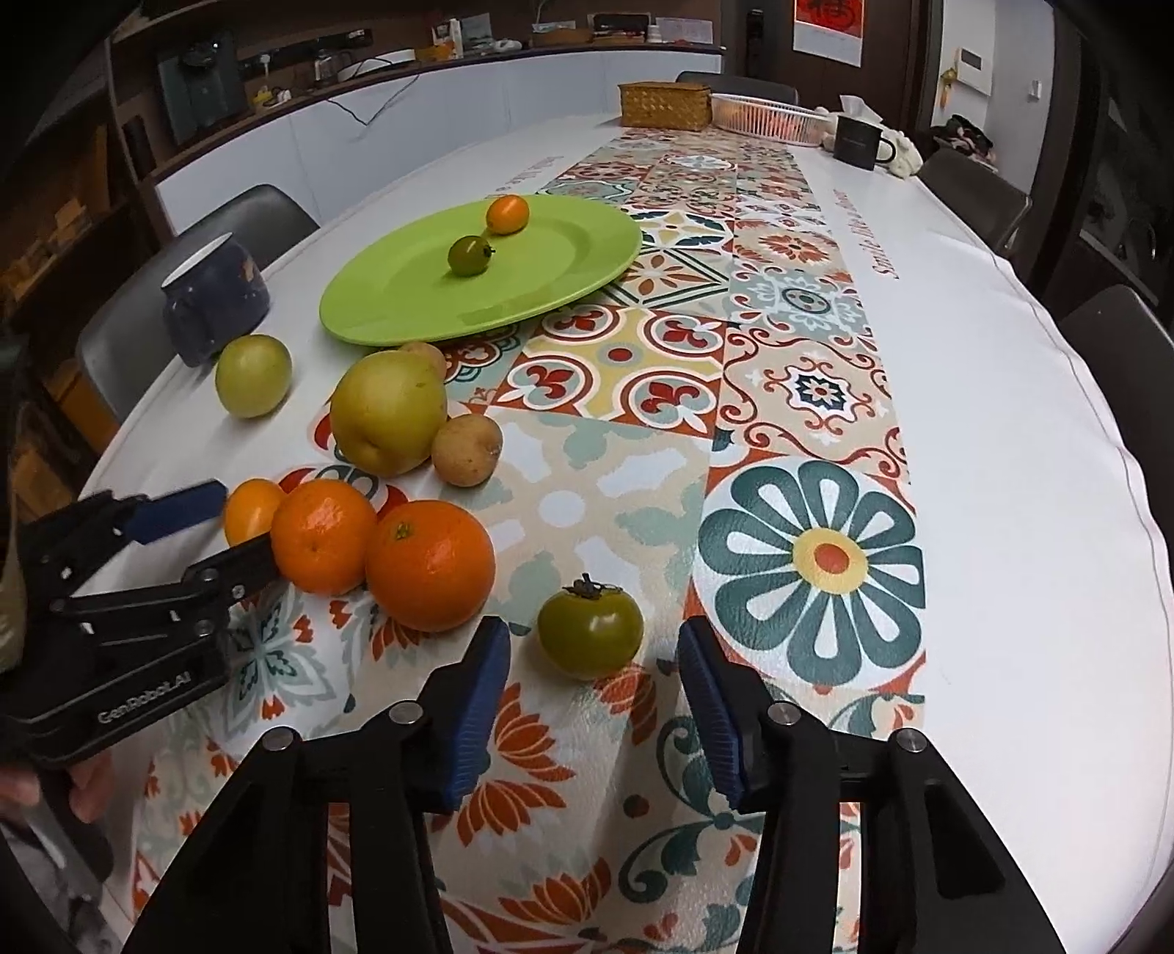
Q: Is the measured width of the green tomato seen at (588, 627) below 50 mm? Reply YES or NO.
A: YES.
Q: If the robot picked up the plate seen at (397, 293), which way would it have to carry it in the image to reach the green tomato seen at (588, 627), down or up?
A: Down.
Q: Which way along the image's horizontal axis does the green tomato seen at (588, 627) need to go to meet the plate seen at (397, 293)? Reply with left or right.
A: Left.
